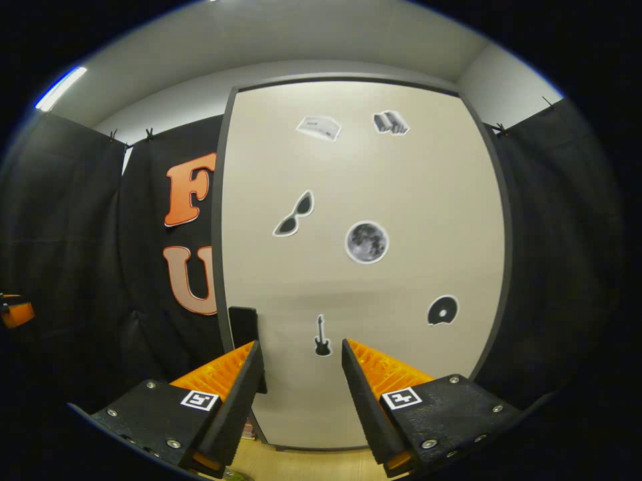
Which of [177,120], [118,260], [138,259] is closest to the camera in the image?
[118,260]

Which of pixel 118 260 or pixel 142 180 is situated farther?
pixel 142 180

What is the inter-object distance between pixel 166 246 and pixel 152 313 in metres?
0.348

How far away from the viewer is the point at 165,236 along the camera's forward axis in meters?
0.741

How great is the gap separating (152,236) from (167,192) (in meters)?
0.235

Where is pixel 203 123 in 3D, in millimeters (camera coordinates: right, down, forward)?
(-542, -644, 772)

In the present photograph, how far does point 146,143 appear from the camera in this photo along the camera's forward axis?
0.762 meters

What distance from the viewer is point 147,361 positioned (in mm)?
511

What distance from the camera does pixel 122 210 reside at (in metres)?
0.671

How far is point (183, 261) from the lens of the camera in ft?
2.425

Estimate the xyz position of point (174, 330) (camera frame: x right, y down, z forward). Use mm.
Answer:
(-652, 463, 722)

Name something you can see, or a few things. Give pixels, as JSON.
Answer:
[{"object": "shut cabinet door", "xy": [366, 280]}]

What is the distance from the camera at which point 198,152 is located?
0.761 metres

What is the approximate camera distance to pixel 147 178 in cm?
74.9

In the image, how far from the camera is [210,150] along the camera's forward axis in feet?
2.497

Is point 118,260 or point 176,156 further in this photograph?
point 176,156

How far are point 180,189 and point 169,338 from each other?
0.754 m

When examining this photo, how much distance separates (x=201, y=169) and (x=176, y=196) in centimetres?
16.7
